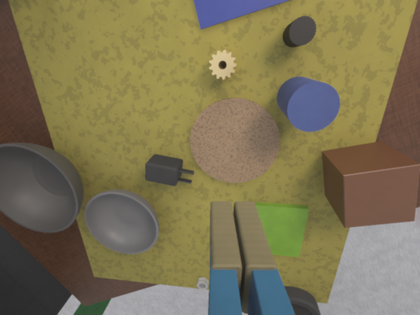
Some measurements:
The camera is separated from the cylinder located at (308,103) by 174 mm.
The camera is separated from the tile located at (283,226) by 285 mm.
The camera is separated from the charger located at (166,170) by 248 mm.
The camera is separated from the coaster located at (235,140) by 251 mm.
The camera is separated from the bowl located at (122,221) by 321 mm.
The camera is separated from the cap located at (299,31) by 179 mm.
